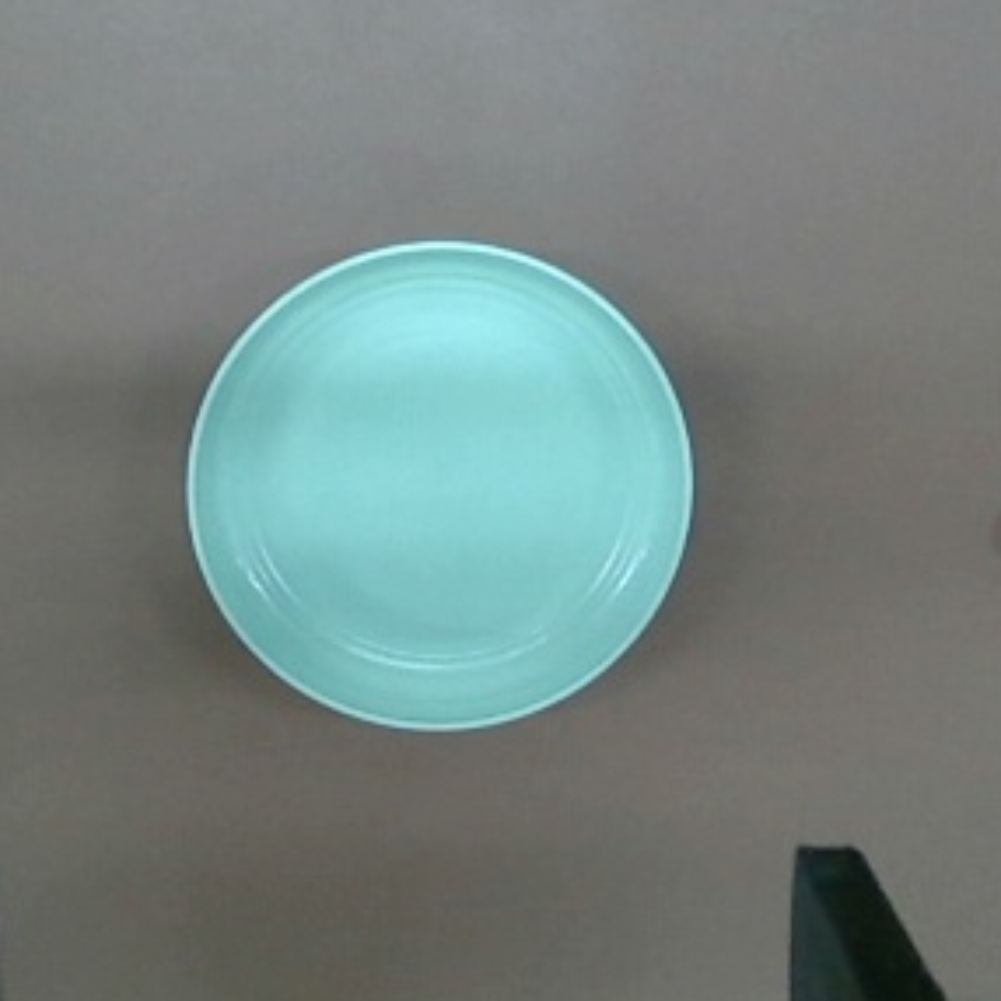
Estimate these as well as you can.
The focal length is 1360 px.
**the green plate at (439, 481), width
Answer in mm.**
About 198 mm across.

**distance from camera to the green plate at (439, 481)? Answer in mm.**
I'd say 555 mm.

